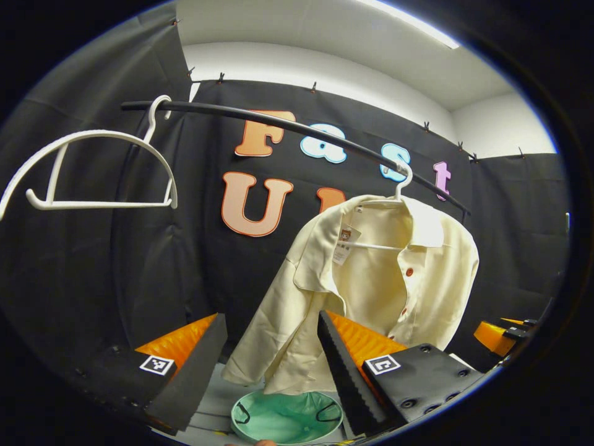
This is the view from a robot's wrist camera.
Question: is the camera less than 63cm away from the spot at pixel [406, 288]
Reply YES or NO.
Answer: YES

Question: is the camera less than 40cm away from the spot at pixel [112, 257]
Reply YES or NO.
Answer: YES

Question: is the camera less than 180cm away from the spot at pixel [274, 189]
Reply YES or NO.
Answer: YES

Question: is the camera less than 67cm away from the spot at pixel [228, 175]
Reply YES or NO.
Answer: NO

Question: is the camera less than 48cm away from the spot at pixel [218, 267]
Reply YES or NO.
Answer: NO

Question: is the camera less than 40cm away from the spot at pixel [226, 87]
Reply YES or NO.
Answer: NO

